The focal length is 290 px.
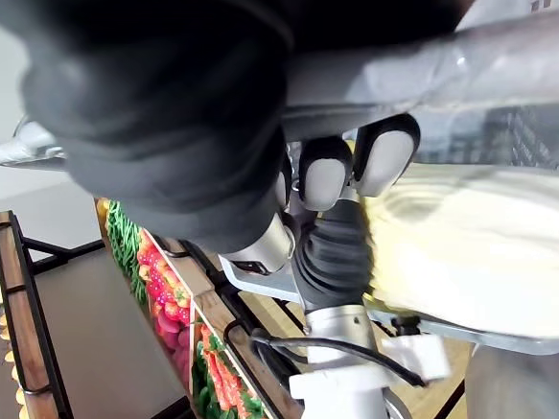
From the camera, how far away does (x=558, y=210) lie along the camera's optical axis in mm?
185

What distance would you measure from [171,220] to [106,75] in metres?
0.038

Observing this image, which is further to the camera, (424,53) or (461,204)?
(461,204)

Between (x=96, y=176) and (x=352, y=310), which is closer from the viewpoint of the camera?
(x=96, y=176)

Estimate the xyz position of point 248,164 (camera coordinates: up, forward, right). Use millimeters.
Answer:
(10, 66, -7)

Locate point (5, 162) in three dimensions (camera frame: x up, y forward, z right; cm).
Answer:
(2.6, 15.2, -15.0)

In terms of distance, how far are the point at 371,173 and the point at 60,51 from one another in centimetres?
9.7

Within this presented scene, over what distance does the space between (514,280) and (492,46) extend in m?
0.217

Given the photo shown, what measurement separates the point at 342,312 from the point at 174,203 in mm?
211

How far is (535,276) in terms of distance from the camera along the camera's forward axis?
8.04 inches

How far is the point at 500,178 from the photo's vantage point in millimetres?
204

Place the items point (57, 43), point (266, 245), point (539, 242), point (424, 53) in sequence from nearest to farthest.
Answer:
point (57, 43) < point (424, 53) < point (266, 245) < point (539, 242)

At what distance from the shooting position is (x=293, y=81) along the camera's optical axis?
0.224 ft

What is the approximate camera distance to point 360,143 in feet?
0.351

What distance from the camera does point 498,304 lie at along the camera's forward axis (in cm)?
22.3

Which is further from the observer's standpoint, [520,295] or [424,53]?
[520,295]

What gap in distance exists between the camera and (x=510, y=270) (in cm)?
21.0

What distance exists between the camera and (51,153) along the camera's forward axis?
123 mm

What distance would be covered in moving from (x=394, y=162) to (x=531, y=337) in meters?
0.229

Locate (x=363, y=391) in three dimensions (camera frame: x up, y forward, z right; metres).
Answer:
(-0.134, 0.210, 0.062)

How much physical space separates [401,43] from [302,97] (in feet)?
0.075

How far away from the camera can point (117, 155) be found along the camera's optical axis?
0.177ft

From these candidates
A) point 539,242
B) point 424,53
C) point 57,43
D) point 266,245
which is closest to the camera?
point 57,43
